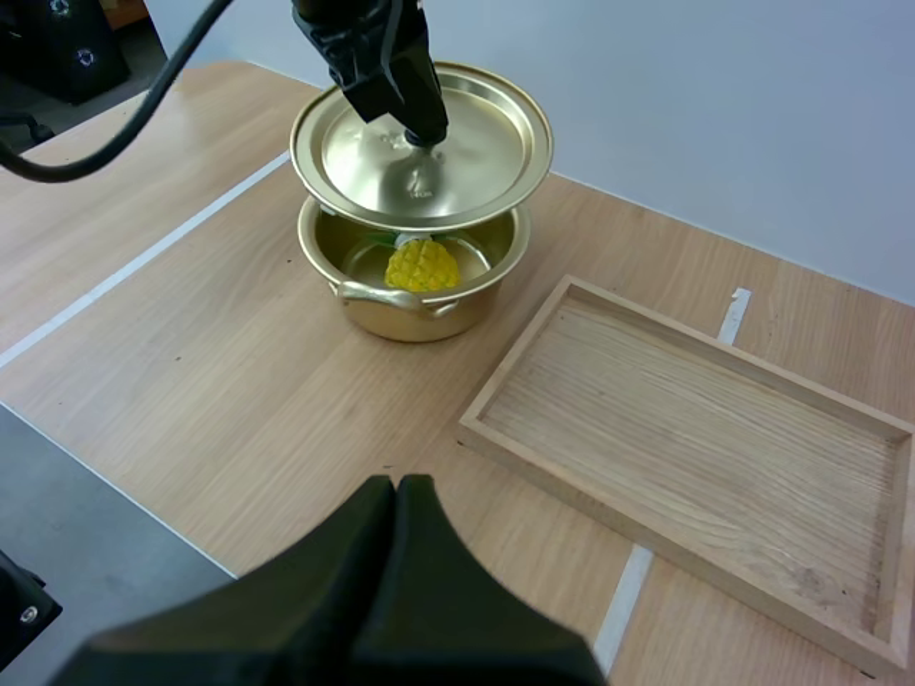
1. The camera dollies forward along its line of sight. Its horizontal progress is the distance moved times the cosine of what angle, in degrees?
52
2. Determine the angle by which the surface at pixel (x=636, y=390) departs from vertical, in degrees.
90
